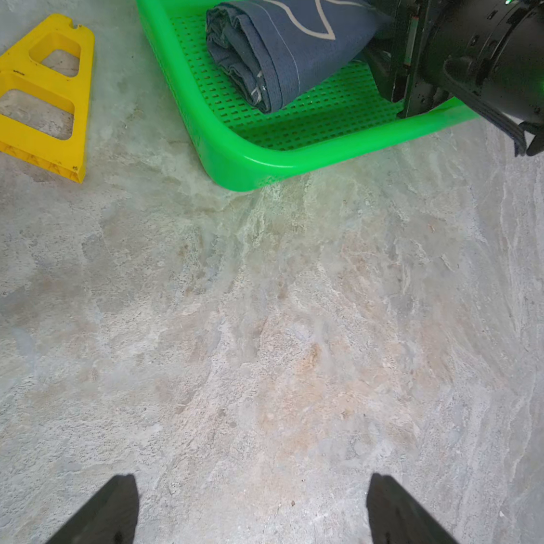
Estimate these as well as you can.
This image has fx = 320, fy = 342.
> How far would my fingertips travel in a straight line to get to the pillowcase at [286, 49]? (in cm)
About 27.7cm.
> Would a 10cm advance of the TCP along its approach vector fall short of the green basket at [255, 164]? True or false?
True.
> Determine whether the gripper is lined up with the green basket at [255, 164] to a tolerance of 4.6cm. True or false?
False.
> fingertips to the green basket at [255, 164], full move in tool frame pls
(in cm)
0.2cm left, 6.3cm up, 17.8cm forward.
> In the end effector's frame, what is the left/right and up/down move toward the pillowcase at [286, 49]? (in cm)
2.1cm right, 13.5cm up.
